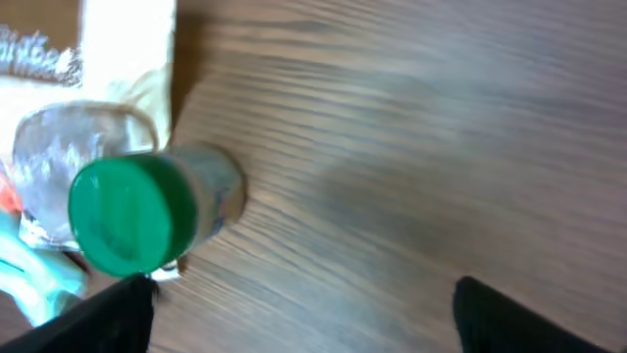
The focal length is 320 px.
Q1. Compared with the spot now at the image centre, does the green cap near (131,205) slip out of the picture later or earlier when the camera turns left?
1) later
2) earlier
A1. 1

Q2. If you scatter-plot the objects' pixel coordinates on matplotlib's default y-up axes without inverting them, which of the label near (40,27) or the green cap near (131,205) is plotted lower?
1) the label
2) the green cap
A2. 1

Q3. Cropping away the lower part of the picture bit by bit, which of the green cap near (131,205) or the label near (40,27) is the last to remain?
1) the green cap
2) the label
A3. 2

